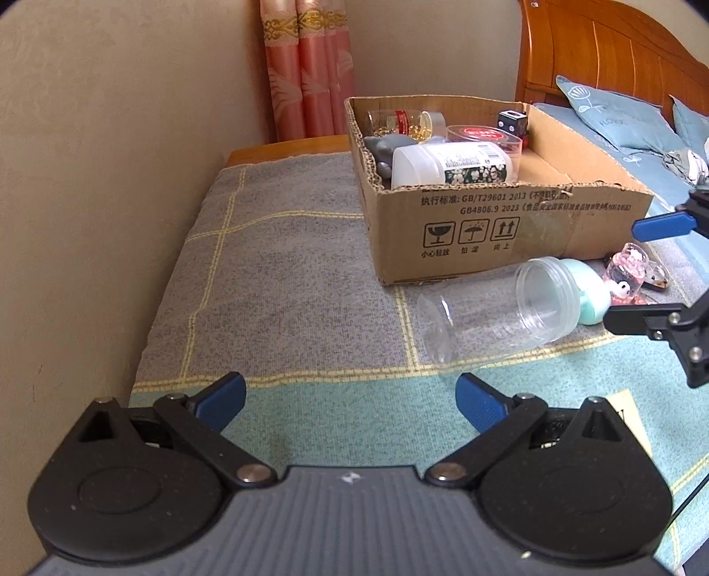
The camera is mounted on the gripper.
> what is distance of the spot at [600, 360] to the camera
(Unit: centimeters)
17.7
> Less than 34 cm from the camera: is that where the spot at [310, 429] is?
Yes.
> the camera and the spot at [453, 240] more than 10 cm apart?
Yes.
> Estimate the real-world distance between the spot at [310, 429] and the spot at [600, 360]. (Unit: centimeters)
19.6
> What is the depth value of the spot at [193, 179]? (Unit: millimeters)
331
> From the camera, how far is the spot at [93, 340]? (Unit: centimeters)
16.9
